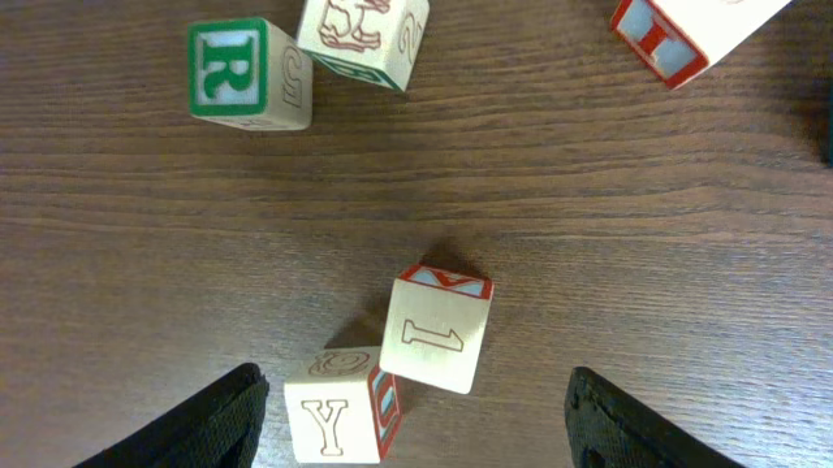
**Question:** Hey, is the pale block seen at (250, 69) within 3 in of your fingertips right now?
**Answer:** no

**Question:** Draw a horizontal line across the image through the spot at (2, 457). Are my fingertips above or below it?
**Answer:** above

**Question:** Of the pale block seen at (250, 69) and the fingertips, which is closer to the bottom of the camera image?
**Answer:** the fingertips

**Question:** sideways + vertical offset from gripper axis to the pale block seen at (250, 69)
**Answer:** 2.1 in to the left, 2.5 in up

